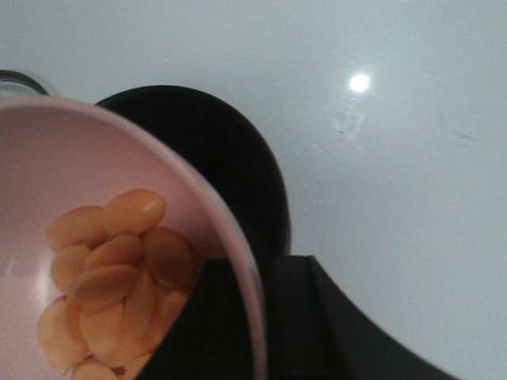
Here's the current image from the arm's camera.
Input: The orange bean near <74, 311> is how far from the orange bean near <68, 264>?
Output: 1.8 cm.
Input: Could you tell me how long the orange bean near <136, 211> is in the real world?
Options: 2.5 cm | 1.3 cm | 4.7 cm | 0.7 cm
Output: 2.5 cm
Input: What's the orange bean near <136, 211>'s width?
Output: 1.7 cm.
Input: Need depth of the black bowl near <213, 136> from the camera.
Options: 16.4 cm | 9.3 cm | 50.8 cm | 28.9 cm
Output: 28.9 cm
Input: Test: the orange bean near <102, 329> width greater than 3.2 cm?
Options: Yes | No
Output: No
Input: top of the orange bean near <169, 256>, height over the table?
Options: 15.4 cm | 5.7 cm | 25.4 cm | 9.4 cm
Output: 15.4 cm
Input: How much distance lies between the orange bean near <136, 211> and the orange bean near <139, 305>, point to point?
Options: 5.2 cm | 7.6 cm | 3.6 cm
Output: 3.6 cm
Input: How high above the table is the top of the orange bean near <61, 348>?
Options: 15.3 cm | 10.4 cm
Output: 15.3 cm
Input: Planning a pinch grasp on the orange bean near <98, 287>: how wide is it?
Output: 1.5 cm.
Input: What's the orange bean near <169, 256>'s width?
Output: 2.0 cm.
